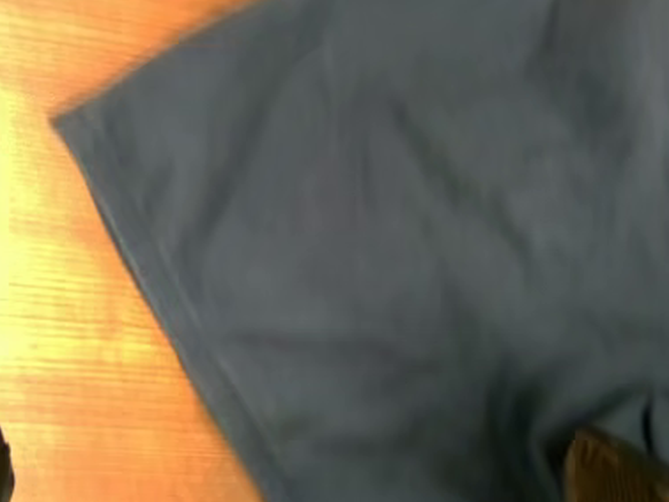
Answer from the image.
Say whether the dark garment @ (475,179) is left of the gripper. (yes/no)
no
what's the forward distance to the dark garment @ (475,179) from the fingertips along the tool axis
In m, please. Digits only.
0.178
